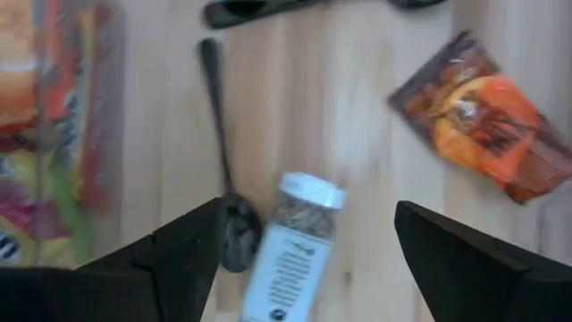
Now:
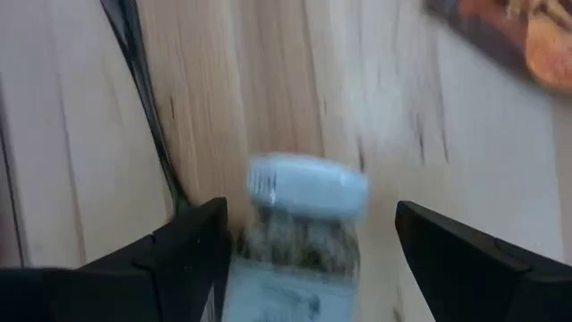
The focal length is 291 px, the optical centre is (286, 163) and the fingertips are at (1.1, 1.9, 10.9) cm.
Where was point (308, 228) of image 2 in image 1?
[312, 212]
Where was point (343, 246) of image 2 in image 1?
[328, 223]
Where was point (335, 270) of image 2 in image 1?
[322, 236]
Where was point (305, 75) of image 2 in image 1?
[317, 126]
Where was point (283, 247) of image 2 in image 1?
[297, 221]
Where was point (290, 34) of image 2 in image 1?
[311, 102]
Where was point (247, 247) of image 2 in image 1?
[278, 218]
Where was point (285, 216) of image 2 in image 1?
[301, 205]
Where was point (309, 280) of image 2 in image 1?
[309, 239]
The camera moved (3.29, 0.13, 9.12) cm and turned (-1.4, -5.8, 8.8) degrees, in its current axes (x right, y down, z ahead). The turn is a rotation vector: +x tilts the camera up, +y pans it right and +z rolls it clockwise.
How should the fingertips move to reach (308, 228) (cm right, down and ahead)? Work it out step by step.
In image 1: (312, 212)
Lens distortion: small
Corrected for the turn = (312, 212) rotated by (1.4, 5.8, -8.8) degrees = (349, 199)
Disparity in x = 349 − 308 = 41 px
Pixels from centre = 349 − 286 = 63 px
Depth = (focal length × move right − pixels from centre × move ahead) / disparity = (291 × 3.29 − 63 × 9.12) / 41 = (957.39 − 574.56) / 41 = 382.83 / 41 = 9.3 cm
Right of the camera = (x − centre x) × depth / focal length = (308 − 286) × 9.3 / 291 = 0.7 cm
Down from the camera = (y − centre y) × depth / focal length = (228 − 163) × 9.3 / 291 = 2.1 cm
Offset = (right, down, depth) − fingertips = (0.7, 2.1, 9.3) − (1.1, 1.9, 10.9) = (-0.4, 0.2, -1.6) cm
Would the fingertips close on that exact spot? yes
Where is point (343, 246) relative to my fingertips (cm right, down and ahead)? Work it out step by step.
In image 1: (328, 223)
Lens distortion: small
Corrected for the turn = (328, 223) rotated by (1.4, 5.8, -8.8) degrees = (367, 207)
Disparity in y = 207 − 246 = -39 px
Pixels from centre = 207 − 163 = 44 px
Depth = (focal length × move down − pixels from centre × move ahead) / disparity = (291 × 0.13 − 44 × 9.12) / (-39) = (37.83 − 401.28) / (-39) = -363.45 / (-39) = 9.3 cm
Right of the camera = (x − centre x) × depth / focal length = (343 − 286) × 9.3 / 291 = 1.8 cm
Down from the camera = (y − centre y) × depth / focal length = (246 − 163) × 9.3 / 291 = 2.7 cm
Offset = (right, down, depth) − fingertips = (1.8, 2.7, 9.3) − (1.1, 1.9, 10.9) = (0.7, 0.8, -1.6) cm
Would the fingertips close on that exact spot? yes
